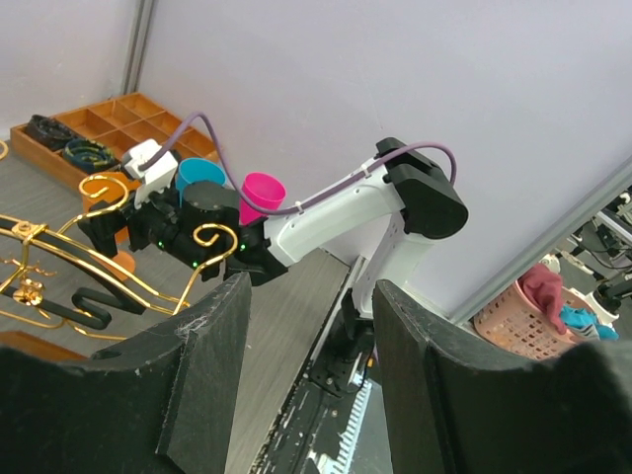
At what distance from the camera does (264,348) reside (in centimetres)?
67.3

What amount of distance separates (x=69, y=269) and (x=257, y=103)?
0.53 metres

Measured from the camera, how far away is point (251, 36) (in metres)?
0.82

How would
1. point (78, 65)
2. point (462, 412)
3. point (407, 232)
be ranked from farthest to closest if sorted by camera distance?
point (78, 65) > point (407, 232) > point (462, 412)

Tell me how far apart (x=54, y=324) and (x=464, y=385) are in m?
0.63

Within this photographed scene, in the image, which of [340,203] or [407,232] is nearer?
[340,203]

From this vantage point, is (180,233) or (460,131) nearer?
(180,233)

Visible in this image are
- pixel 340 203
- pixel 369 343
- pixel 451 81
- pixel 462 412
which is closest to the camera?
pixel 462 412

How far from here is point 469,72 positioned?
0.72 metres

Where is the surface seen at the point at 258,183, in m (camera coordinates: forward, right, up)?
(0.735, -0.109, 0.104)

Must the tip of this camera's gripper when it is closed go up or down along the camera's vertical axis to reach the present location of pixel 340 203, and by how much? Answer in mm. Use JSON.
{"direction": "up", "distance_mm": 58}

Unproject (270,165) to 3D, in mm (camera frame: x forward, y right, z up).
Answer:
(962, -114, 181)

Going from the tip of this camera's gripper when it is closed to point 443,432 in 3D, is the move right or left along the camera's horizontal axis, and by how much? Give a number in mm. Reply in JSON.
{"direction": "right", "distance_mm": 25}

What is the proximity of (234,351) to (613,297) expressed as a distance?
1.56 meters

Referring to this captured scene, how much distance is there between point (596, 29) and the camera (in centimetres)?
62.8

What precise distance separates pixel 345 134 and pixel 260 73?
0.23 m

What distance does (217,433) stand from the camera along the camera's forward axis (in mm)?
100

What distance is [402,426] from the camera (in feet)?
0.32

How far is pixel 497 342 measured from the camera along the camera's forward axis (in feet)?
3.19

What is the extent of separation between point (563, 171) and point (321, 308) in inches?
21.67

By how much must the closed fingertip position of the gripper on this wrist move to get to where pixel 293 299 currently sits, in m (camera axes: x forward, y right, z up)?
(0.638, -0.042, -0.109)

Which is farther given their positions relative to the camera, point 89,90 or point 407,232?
point 89,90

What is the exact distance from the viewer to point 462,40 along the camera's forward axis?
69.9cm

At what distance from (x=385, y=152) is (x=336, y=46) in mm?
418

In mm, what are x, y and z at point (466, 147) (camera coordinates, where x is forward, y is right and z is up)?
(785, 309, 185)

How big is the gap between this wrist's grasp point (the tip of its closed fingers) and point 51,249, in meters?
0.26

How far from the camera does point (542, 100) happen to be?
700mm
